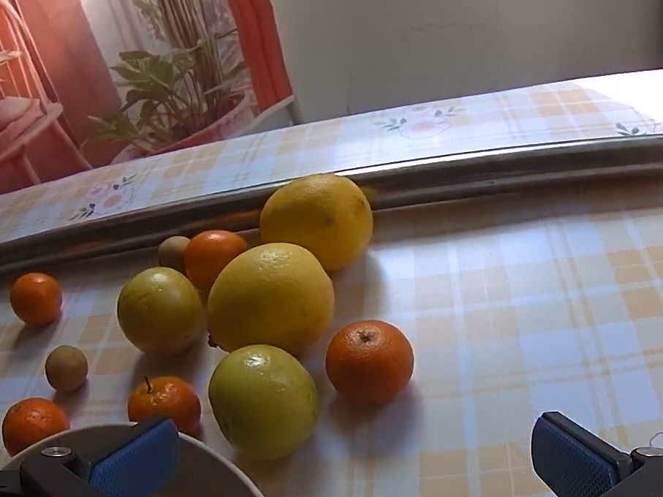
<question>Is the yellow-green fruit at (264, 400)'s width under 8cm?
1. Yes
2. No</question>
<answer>1</answer>
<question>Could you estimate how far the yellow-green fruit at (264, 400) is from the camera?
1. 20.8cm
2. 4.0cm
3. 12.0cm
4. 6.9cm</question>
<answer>1</answer>
